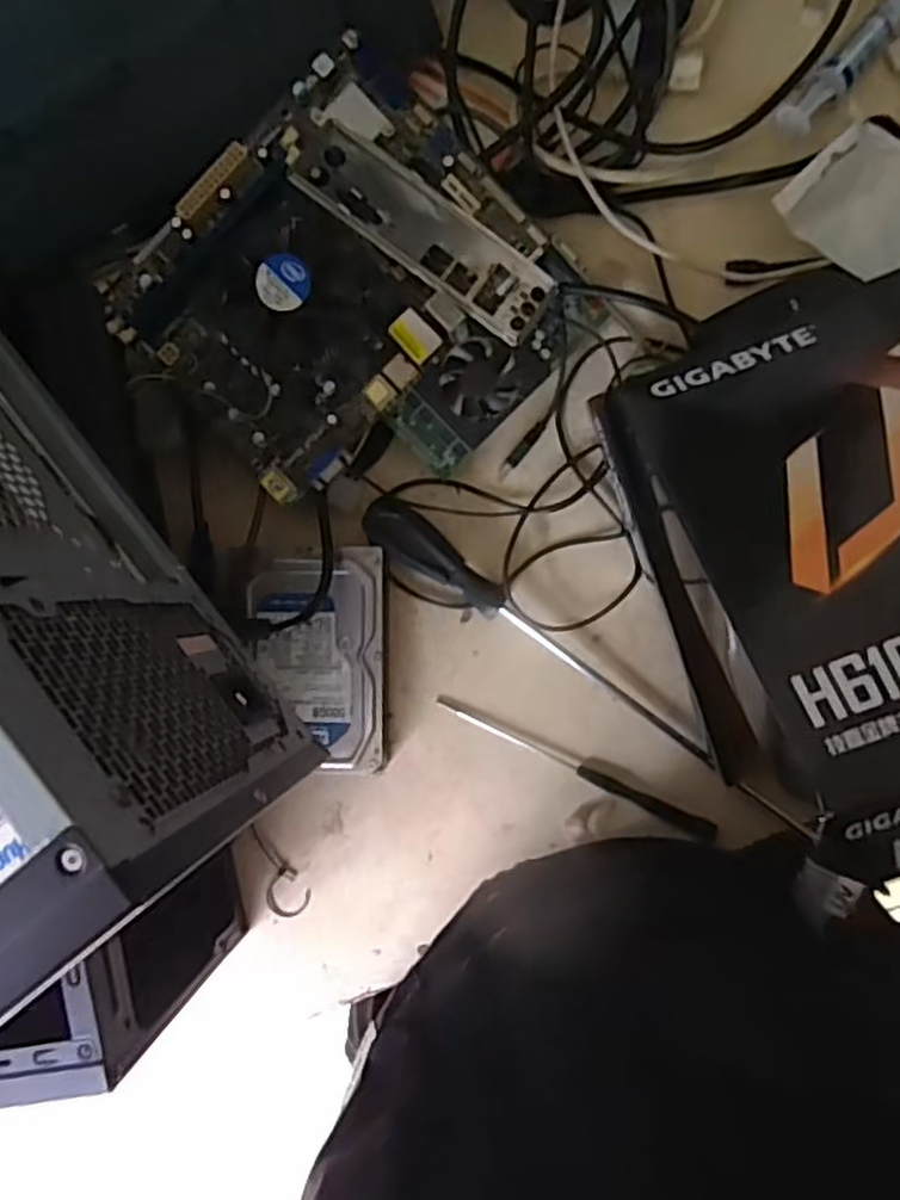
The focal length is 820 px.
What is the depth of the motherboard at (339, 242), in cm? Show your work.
Opposite edges: (174, 391), (449, 117)
Physical span across the view: about 22.3 cm
Apparent span = sqrt((449 - 174)^2 + (391 - 117)^2) = 388 px
Depth = focal length * physical span / apparent span = 820 * 22.3 / 388 = 47.1 cm
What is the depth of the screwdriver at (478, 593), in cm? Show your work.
Opposite edges: (382, 493), (710, 765)
Physical span across the view: about 26.9 cm
Apparent span = sqrt((710 - 382)^2 + (765 - 493)^2) = 426 px
Depth = focal length * physical span / apparent span = 820 * 26.9 / 426 = 51.8 cm
